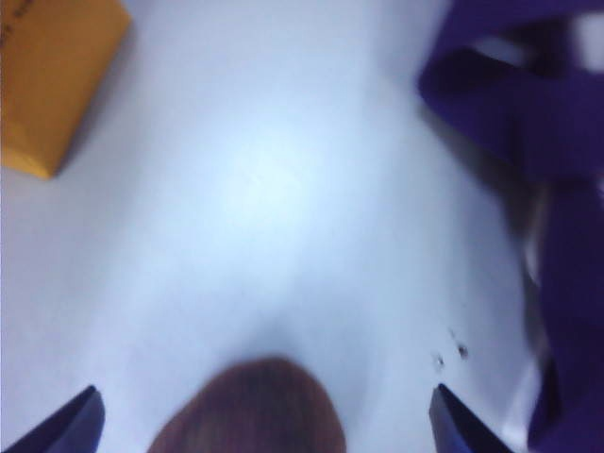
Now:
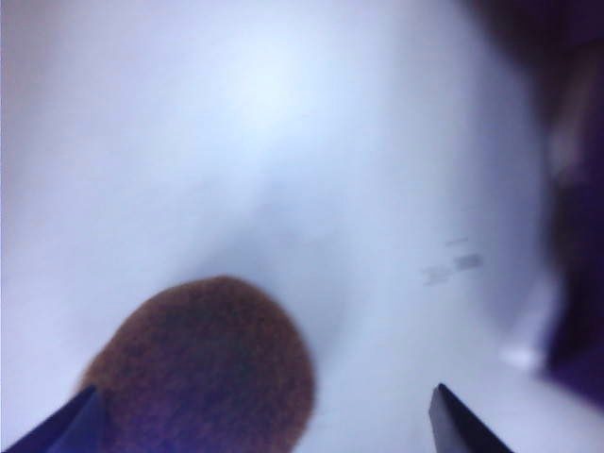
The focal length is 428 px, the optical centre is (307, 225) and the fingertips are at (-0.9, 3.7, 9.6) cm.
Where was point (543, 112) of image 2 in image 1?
[515, 224]
